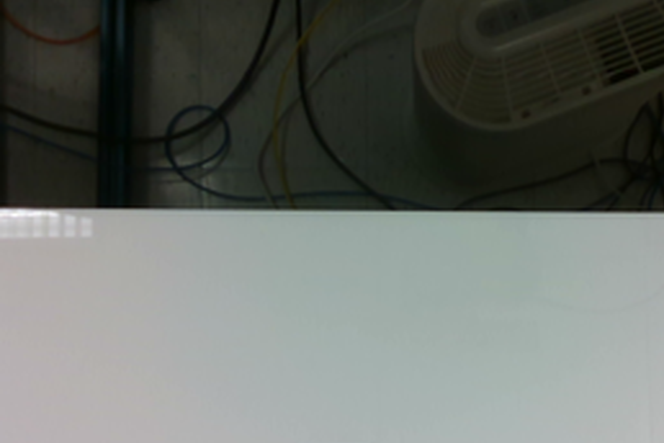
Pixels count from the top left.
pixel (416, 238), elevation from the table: 0.0 cm
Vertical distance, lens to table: 44.9 cm
